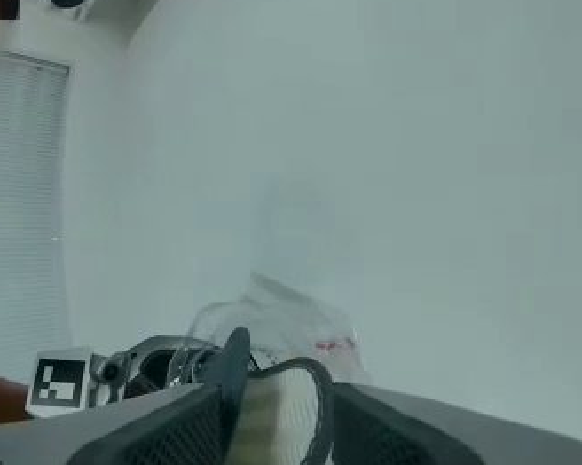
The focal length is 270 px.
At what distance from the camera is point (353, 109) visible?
490mm

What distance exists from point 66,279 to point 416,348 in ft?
4.488

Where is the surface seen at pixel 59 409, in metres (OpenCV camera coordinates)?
(-0.211, 0.158, 0.164)

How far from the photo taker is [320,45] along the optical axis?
534 mm

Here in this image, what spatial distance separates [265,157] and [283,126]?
8.0 cm

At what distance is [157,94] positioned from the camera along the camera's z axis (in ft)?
3.202

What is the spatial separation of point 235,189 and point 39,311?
107.8 cm

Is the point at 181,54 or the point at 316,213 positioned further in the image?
the point at 181,54

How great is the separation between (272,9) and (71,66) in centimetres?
133.2

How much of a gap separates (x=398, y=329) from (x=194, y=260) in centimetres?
57.9

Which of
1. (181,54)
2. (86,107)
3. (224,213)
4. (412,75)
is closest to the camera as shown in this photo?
(412,75)

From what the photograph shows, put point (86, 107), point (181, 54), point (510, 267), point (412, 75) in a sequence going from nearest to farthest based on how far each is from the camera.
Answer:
1. point (510, 267)
2. point (412, 75)
3. point (181, 54)
4. point (86, 107)

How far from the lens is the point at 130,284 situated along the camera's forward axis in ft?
3.241

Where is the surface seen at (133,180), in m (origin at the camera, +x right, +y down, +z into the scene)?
(-0.668, -0.233, 1.038)

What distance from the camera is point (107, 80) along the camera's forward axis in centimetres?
129.1

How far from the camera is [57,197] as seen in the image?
3.378 feet

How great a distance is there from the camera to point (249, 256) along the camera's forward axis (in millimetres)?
632

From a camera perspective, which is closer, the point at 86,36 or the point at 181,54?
the point at 181,54

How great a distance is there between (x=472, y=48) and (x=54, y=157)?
5.308 ft

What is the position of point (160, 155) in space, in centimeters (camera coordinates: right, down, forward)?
(-47.3, -28.9, 90.5)

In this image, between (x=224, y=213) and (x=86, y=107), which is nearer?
(x=224, y=213)

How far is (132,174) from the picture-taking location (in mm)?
1052

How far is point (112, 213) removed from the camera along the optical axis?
117.4 cm
